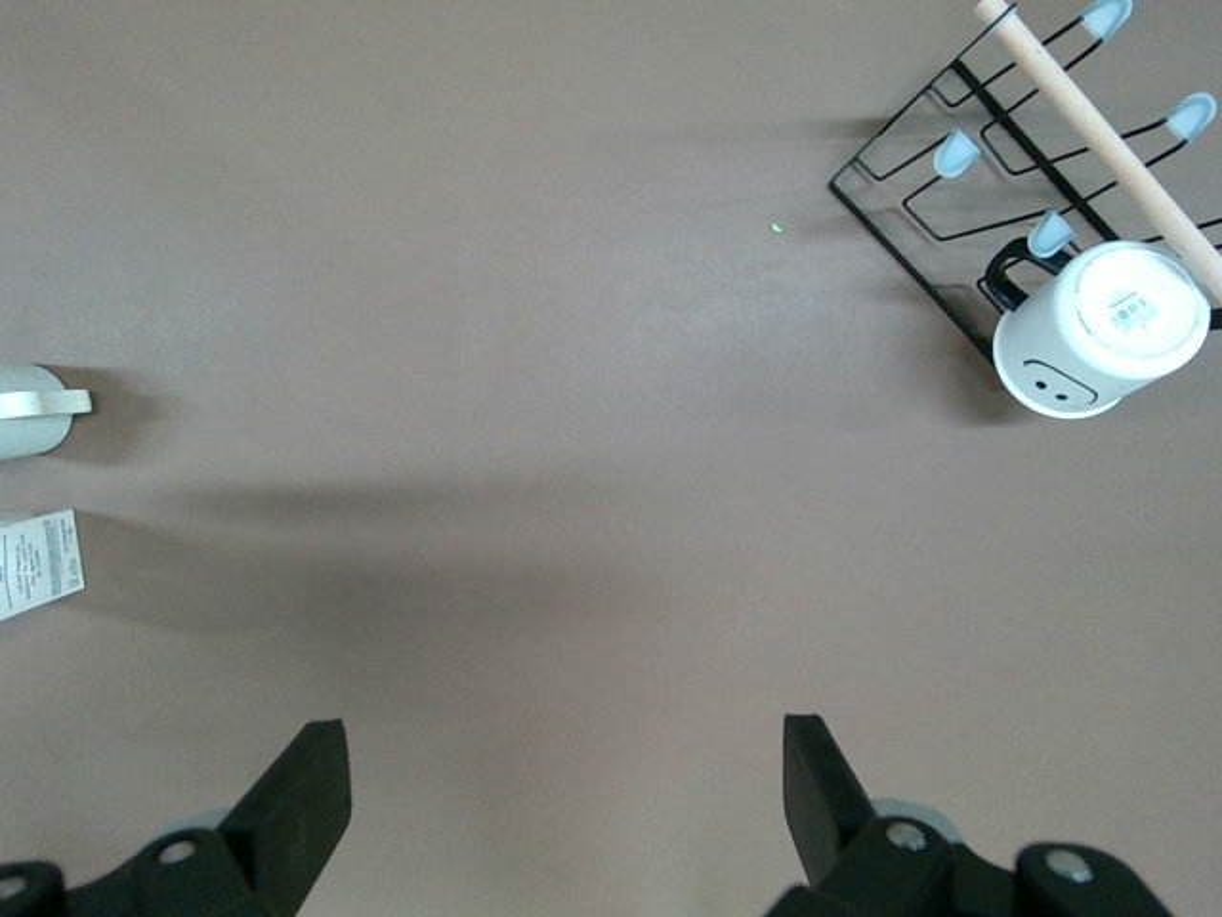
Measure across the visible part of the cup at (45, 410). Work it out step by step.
Physical size ≈ 6.7 cm
Edge pixels: (45, 369), (45, 451)
Size in pixels = 451 - 369 = 82 px
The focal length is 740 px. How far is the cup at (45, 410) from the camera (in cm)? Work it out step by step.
Distance from the camera = focal length · physical size / size in pixels = 740 · 6.7 / 82 = 60.5 cm
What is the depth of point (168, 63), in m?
0.577
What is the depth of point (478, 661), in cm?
63.3
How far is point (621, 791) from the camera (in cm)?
64.3
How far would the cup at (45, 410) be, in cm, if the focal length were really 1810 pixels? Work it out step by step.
Distance from the camera = focal length · physical size / size in pixels = 1810 · 6.7 / 82 = 147.9 cm
